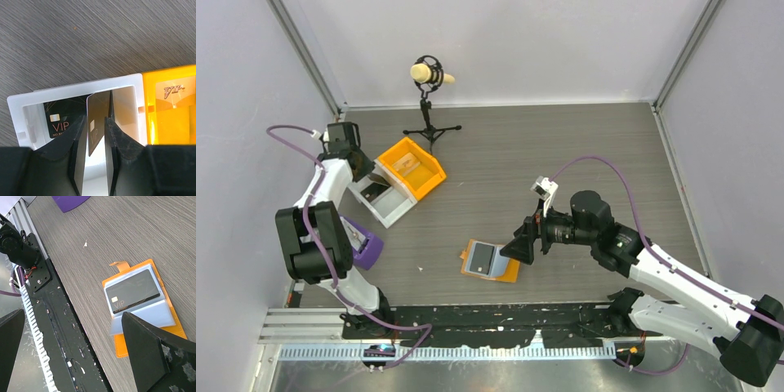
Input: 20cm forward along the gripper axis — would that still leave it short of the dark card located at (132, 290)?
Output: No.
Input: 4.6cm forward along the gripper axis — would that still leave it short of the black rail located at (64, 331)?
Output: Yes.
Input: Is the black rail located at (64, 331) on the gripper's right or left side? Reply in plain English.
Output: left
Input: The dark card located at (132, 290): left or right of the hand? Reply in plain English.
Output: Right for the dark card located at (132, 290).
